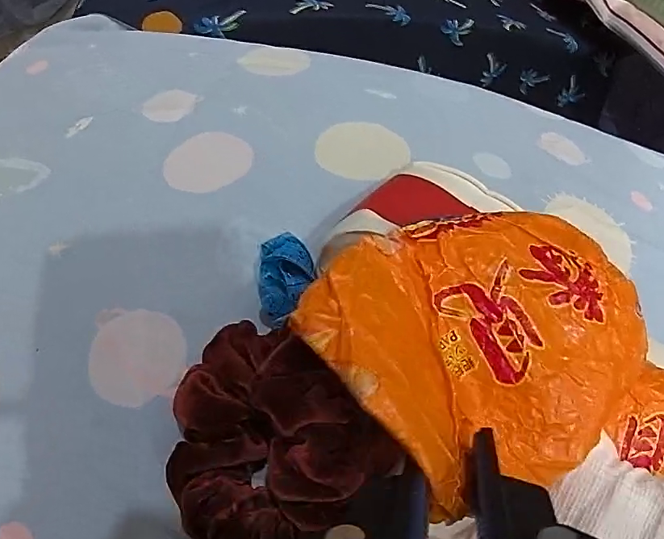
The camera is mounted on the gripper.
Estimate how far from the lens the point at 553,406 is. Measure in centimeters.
13.0 cm

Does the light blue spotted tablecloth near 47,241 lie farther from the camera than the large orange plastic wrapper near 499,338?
yes

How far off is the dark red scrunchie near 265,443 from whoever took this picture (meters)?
0.135 m

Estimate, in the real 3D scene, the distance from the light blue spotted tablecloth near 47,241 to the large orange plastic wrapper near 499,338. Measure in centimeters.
20.1 cm

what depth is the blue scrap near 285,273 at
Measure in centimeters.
18.7 cm

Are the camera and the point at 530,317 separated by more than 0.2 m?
no

